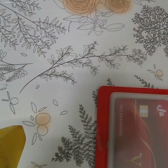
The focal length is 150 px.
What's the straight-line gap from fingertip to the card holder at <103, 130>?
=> The separation between the fingertips and the card holder at <103, 130> measures 45 millimeters.
